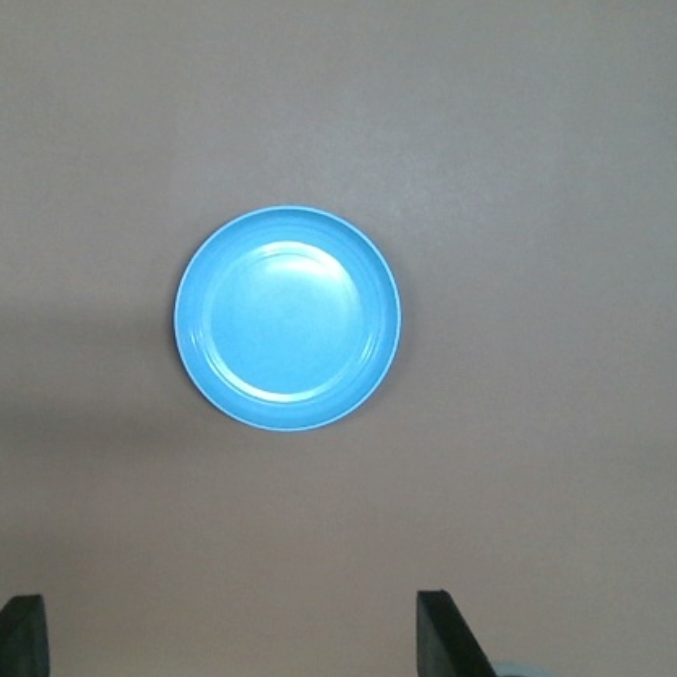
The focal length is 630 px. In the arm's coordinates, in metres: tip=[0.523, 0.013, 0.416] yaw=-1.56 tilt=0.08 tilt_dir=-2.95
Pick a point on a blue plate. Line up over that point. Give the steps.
Blue plate: at (289, 317)
Going straight down, the gripper lands at: (252, 351)
Gap right in the picture ≈ 0.034 m
Gap up in the picture ≈ 0.031 m
Picture right, in the arm's axes = (cos(yaw), sin(yaw)) = (cos(-1.56), sin(-1.56)) = (0.011, -1.000)
Picture up, in the arm's axes = (-sin(yaw), cos(yaw)) = (1.000, 0.011)
Move = gap right × picture right + gap up × picture up = 0.034 × (0.011, -1.000) + 0.031 × (1.000, 0.011) = (0.031, -0.034) m
New position = tip + move = (0.523, 0.013) + (0.031, -0.034) = (0.554, -0.021) m
Distance to move = √(0.031² + (-0.034)²) = 0.046 m
Already lined up (within 0.02 m)? 0.046 ≥ 0.02, so no
